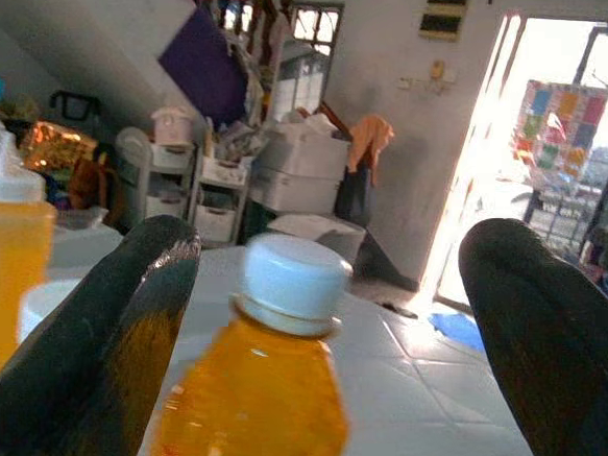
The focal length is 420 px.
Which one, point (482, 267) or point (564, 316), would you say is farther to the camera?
point (482, 267)

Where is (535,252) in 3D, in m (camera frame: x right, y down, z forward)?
(0.045, 0.005, 0.082)

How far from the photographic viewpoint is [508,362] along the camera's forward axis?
84mm

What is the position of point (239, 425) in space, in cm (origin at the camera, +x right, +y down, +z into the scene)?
(-1.7, 5.2, 11.2)

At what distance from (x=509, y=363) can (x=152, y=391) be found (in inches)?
2.73

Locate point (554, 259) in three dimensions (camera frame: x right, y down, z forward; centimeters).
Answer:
(4.7, 0.6, 7.9)

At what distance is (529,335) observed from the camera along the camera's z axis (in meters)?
0.075

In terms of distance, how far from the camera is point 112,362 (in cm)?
6.0

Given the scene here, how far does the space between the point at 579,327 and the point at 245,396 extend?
0.080 metres

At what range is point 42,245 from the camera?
0.238m

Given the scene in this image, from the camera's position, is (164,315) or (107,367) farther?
(164,315)

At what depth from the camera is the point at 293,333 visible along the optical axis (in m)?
0.113

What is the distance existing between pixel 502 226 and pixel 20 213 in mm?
238

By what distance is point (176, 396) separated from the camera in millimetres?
119

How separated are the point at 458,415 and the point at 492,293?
37.7 cm

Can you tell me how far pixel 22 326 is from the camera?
17.1 cm

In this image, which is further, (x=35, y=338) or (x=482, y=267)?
(x=482, y=267)

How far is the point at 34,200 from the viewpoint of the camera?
23.1cm

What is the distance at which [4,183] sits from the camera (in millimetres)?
221

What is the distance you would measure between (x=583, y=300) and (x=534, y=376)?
0.054ft

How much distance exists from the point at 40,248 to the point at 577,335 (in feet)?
0.848
